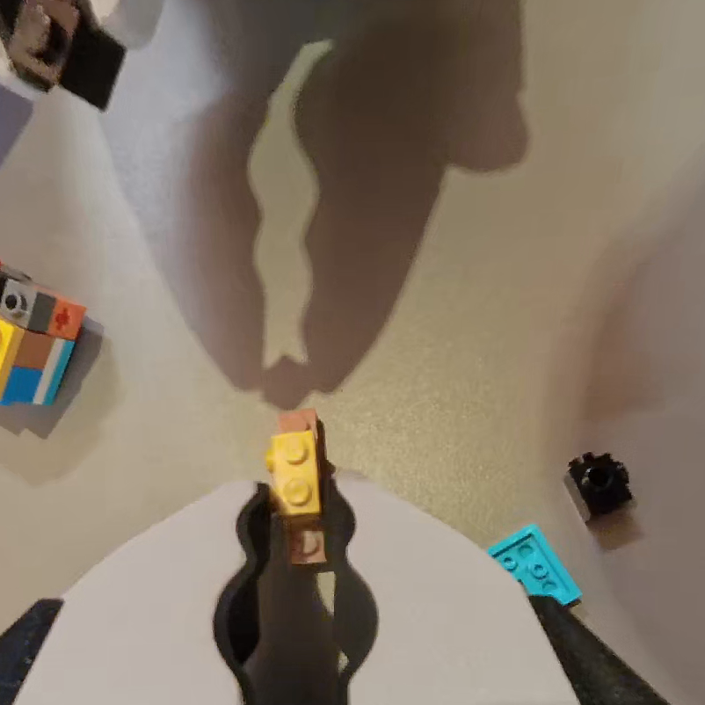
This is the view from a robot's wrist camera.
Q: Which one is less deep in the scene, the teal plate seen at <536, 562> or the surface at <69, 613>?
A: The surface at <69, 613>.
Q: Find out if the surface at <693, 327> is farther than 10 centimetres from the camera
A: Yes.
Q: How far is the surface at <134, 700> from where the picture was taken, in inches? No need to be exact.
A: 3 inches.
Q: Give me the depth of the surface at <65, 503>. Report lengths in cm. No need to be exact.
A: 15 centimetres.
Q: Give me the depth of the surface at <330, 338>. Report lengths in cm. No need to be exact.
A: 16 centimetres.
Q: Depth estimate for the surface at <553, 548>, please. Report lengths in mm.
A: 135 millimetres.
